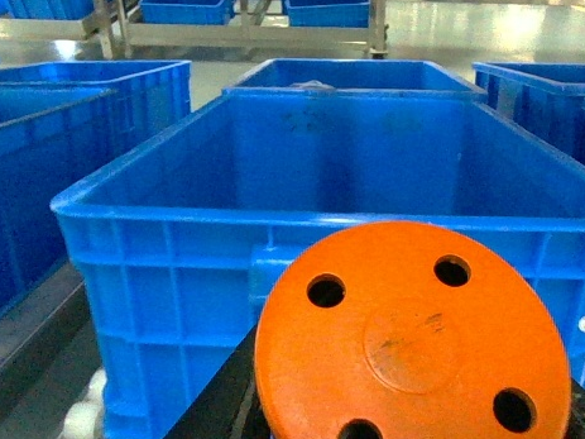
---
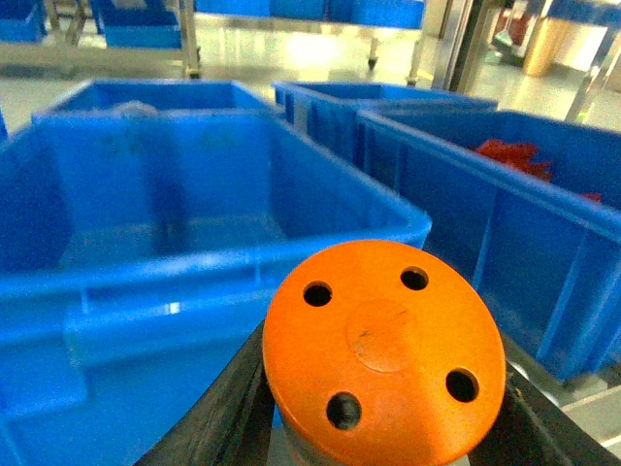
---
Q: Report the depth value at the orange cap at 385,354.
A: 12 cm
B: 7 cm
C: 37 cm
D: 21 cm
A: B
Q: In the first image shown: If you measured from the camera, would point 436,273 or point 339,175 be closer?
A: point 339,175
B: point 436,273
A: B
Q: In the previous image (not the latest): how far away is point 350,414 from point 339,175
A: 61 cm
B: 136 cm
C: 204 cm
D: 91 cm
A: A
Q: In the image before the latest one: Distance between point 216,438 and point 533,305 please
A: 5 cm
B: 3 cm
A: A
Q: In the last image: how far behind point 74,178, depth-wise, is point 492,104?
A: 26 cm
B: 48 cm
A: A
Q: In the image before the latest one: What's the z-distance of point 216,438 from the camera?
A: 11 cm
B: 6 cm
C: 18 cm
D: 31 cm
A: B
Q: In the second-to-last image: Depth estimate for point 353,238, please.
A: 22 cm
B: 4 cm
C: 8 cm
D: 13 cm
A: C
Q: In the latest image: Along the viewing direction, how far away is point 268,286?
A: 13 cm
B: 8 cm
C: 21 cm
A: C
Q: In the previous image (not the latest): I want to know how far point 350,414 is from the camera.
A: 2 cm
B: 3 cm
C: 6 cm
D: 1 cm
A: C
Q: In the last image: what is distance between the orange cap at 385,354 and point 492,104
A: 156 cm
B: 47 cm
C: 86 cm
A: C
